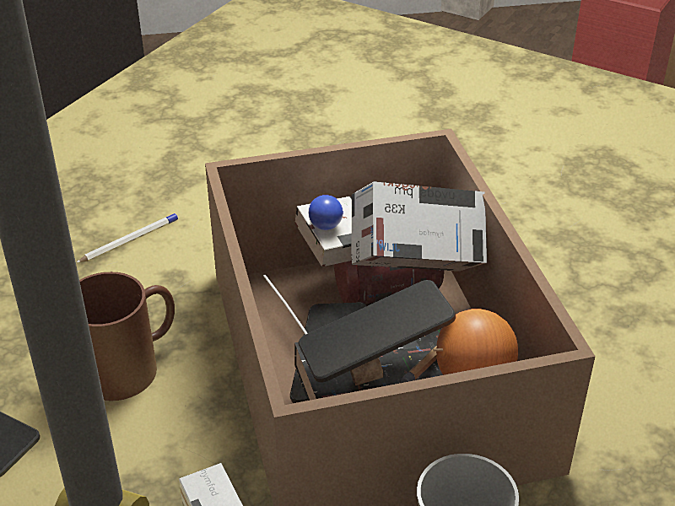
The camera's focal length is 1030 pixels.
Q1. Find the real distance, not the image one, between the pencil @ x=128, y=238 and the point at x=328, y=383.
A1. approximately 42.5 cm

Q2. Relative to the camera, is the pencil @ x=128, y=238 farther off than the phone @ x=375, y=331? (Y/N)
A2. Y

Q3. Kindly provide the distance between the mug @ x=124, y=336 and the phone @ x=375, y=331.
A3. approximately 26.7 cm

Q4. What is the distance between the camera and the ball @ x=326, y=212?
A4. approximately 114.6 cm

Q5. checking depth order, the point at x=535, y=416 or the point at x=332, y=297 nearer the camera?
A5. the point at x=535, y=416

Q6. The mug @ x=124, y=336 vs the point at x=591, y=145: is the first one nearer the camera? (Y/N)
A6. Y

